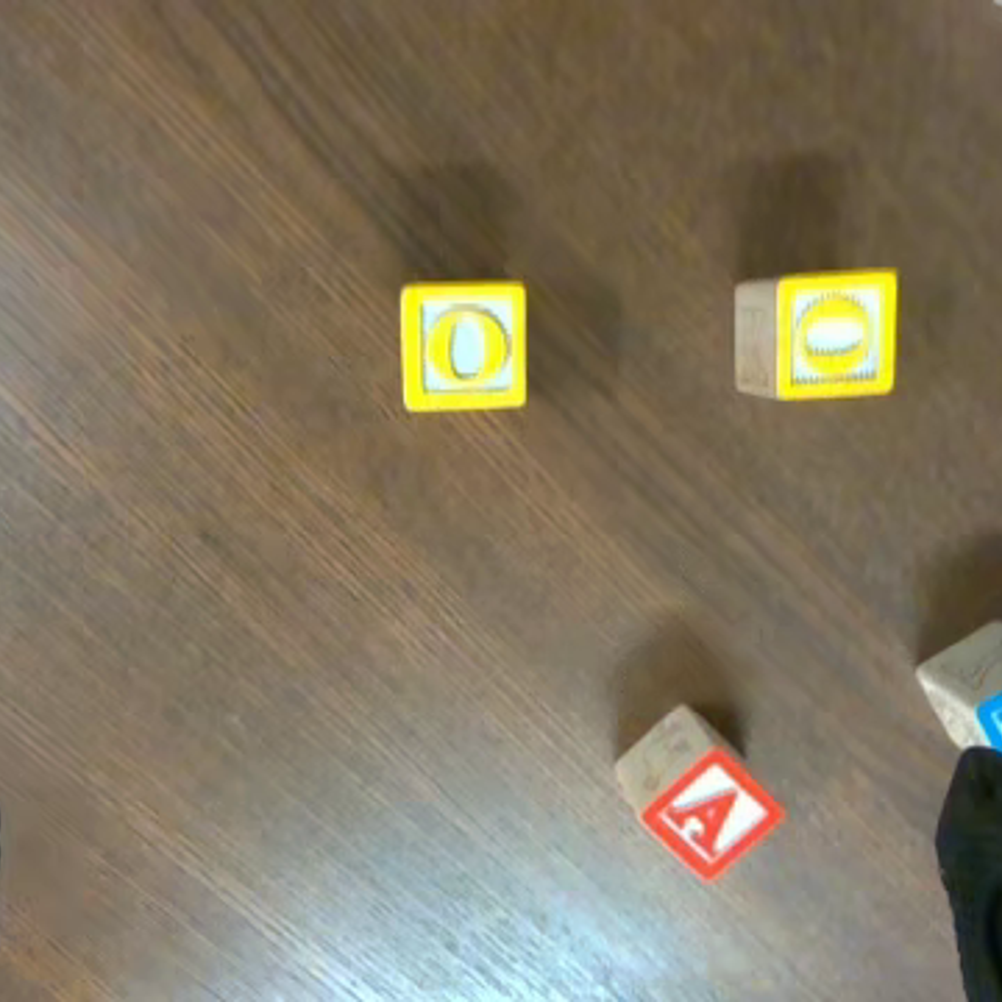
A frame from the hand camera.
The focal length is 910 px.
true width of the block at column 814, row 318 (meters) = 0.039
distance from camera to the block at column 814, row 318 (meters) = 0.224
